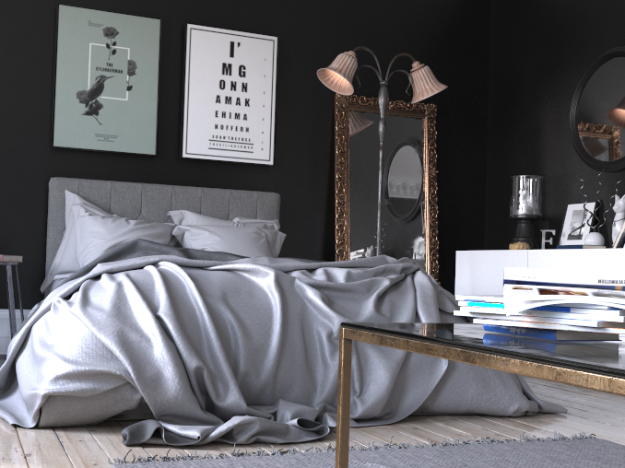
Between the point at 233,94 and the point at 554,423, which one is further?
the point at 233,94

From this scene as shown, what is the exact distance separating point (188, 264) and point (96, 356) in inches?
30.7

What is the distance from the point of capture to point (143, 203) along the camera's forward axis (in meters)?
6.12

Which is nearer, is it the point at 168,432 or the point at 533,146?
the point at 168,432

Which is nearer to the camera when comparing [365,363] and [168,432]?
[168,432]

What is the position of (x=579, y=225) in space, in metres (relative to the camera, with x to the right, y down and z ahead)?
(2.05, -0.07, 6.31)

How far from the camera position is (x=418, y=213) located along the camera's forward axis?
713cm

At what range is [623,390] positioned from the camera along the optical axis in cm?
111

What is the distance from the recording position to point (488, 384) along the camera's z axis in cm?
395

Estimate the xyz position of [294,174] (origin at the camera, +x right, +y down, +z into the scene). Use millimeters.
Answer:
(-150, -493, 6796)

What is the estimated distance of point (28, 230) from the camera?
19.5ft

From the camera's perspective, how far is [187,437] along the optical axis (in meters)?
3.12

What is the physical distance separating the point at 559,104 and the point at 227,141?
8.87 ft

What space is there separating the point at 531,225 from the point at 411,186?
1.08 metres

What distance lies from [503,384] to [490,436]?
0.53 meters

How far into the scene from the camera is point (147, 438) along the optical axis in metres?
3.05

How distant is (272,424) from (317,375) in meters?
0.58

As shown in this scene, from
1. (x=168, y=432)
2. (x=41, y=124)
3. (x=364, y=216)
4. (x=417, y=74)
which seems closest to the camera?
(x=168, y=432)

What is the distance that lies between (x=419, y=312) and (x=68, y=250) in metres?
2.81

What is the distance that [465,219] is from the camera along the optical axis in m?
7.46

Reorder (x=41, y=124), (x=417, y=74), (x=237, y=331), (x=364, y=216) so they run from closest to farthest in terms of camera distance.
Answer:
(x=237, y=331)
(x=41, y=124)
(x=417, y=74)
(x=364, y=216)

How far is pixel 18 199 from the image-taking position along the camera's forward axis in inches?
233

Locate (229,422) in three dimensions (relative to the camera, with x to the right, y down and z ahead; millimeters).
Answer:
(-321, 725, 3124)
